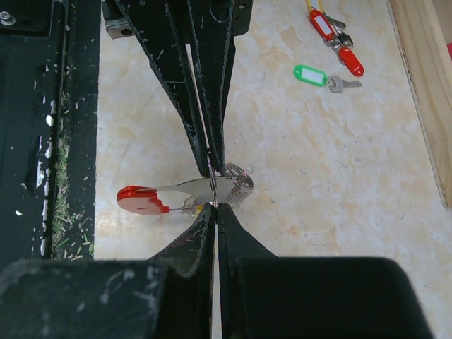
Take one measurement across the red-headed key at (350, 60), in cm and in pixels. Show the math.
Real size ≈ 4.9 cm
Endpoints: (341, 48), (361, 75)
Size in the image = √((361 − 341)² + (75 − 48)²) = 34 px
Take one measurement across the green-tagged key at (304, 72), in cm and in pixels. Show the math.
Real size ≈ 4.7 cm
Endpoints: (293, 69), (326, 80)
Size in the image = √((326 − 293)² + (80 − 69)²) = 35 px
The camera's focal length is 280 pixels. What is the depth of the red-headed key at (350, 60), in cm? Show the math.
Distance from the camera = focal length × real size / size in the image = 280 × 4.9 / 34 = 40.4 cm
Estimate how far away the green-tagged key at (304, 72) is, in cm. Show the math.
Distance from the camera = focal length × real size / size in the image = 280 × 4.7 / 35 = 37.6 cm
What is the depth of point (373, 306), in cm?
3.1
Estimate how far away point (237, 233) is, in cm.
10.0
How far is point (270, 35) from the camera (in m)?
0.37
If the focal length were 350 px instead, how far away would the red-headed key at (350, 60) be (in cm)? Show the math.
Distance from the camera = focal length × real size / size in the image = 350 × 4.9 / 34 = 50.4 cm
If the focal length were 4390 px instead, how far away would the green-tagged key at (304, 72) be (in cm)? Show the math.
Distance from the camera = focal length × real size / size in the image = 4390 × 4.7 / 35 = 589.5 cm
